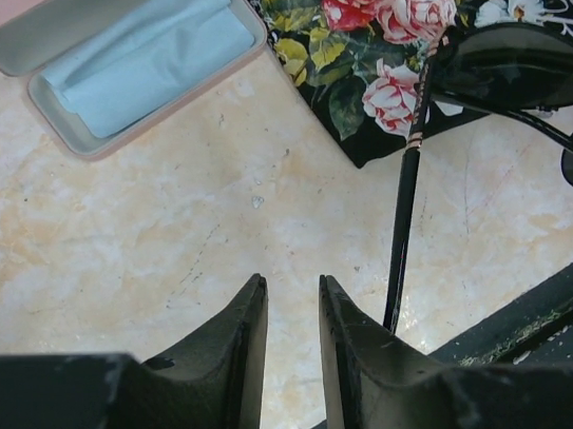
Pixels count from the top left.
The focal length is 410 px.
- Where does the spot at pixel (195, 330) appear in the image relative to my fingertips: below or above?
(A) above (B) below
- B
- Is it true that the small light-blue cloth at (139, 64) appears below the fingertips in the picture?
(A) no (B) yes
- A
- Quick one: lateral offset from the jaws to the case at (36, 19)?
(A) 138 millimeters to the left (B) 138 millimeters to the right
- A
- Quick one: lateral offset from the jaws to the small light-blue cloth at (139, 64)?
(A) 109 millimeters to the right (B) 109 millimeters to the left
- B
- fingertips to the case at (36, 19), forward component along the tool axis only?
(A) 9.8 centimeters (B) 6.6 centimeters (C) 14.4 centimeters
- C
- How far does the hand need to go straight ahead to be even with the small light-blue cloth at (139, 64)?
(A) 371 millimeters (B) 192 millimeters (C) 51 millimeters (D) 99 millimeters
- B
